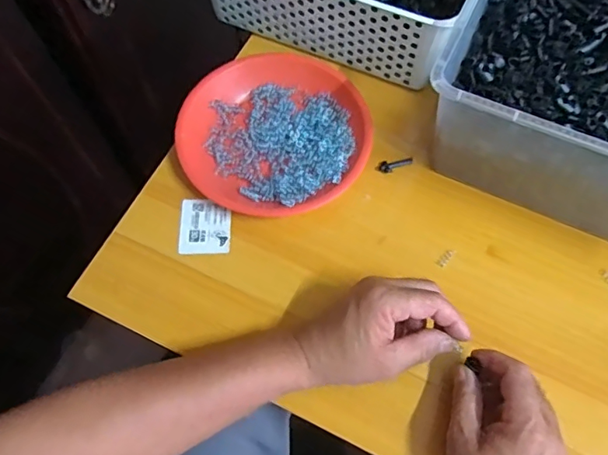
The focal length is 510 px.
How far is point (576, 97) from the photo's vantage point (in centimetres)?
51.0

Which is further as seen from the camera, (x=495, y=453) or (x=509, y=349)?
(x=509, y=349)

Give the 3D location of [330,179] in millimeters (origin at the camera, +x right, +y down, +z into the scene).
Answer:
(25, -47, 502)

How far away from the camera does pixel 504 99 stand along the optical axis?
48.7 cm

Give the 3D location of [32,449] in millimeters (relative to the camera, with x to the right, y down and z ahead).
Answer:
(-180, 147, 341)

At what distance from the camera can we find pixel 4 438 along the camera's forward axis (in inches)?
13.25

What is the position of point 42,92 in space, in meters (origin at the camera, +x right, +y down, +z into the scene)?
(-0.312, -0.162, 0.613)

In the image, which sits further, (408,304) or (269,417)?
(269,417)

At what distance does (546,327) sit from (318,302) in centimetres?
21.0

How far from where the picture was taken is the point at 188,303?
0.480 metres

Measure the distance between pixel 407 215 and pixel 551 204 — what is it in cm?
13.5

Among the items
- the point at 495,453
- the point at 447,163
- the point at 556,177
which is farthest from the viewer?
the point at 447,163

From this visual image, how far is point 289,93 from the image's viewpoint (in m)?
0.560

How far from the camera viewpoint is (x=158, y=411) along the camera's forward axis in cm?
37.1

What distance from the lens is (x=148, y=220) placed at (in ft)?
1.652

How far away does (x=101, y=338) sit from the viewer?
91.6 centimetres

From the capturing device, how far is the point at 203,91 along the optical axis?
0.547 meters

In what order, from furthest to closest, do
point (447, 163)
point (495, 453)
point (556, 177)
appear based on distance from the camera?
point (447, 163)
point (556, 177)
point (495, 453)

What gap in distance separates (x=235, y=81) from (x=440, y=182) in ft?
0.798

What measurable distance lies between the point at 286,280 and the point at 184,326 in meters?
0.102

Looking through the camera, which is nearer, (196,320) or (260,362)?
(260,362)

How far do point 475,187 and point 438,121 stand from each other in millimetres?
92

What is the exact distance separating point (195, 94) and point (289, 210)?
0.167m
